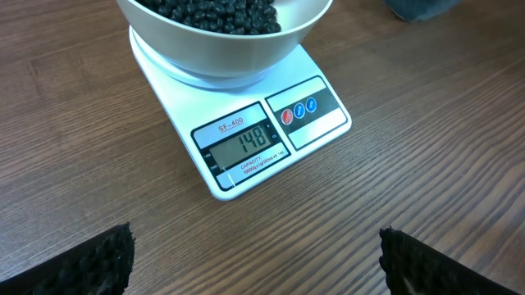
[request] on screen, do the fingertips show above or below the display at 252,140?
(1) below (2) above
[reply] 1
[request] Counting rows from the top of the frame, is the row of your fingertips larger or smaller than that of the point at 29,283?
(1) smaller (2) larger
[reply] 1
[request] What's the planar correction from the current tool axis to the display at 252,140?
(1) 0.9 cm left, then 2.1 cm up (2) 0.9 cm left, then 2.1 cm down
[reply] 2
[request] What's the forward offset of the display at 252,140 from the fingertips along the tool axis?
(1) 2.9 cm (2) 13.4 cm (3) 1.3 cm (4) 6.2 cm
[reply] 2
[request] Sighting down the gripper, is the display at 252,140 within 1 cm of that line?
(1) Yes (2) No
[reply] 2
